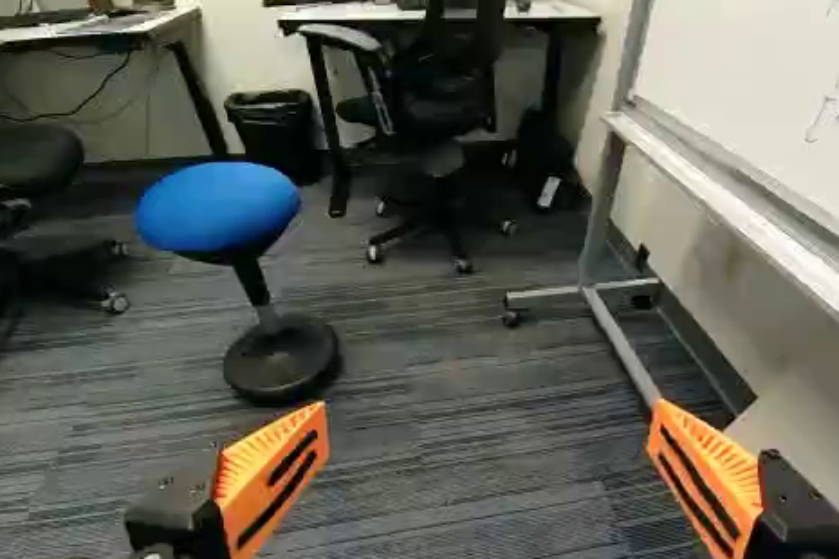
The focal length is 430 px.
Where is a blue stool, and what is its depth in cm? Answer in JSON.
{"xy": [215, 211], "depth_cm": 84.4}
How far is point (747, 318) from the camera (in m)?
1.128
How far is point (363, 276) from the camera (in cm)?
167.2
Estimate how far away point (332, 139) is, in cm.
218.9
